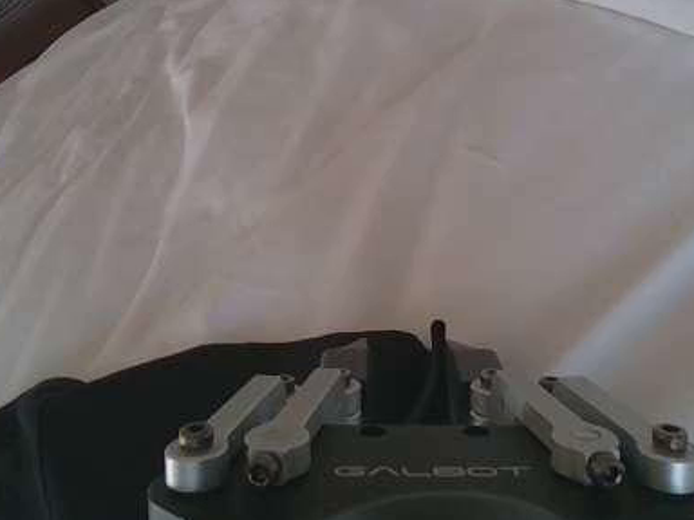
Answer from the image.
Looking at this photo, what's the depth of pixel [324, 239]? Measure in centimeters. 33.0 cm
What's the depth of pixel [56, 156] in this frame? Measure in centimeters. 71.3 cm
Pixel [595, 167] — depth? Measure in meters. 0.253 m
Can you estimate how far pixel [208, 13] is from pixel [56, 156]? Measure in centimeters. 24.4 cm
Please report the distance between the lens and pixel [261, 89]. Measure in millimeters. 488 mm
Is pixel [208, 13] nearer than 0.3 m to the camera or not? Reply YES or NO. NO
